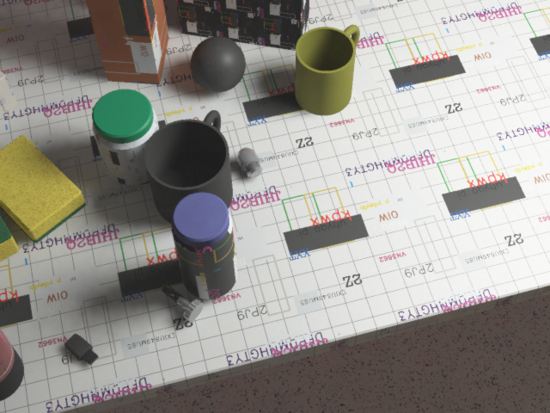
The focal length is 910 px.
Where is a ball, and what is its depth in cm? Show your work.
Position in the image: (217, 64)
Edges: (198, 44), (238, 84)
Size in pixels = √((238 − 198)² + (84 − 44)²) = 57 px
Actual size ≈ 6.6 cm
Distance from the camera = focal length × actual size / size in pixels = 910 × 6.6 / 57 = 105.4 cm
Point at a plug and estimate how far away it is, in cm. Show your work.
Position in the image: (81, 348)
Edges: (69, 339), (95, 361)
Size in pixels = √((95 − 69)² + (361 − 339)²) = 34 px
Actual size ≈ 3.6 cm
Distance from the camera = focal length × actual size / size in pixels = 910 × 3.6 / 34 = 96.4 cm
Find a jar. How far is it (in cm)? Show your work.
Position in the image: (204, 245)
Edges: (176, 250), (234, 241)
Size in pixels = √((234 − 176)² + (250 − 241)²) = 59 px
Actual size ≈ 5.7 cm
Distance from the camera = focal length × actual size / size in pixels = 910 × 5.7 / 59 = 87.9 cm
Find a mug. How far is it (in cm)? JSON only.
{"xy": [188, 163], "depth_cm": 106.6}
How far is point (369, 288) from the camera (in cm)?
98.6
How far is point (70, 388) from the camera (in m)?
0.933
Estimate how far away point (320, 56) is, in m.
1.109
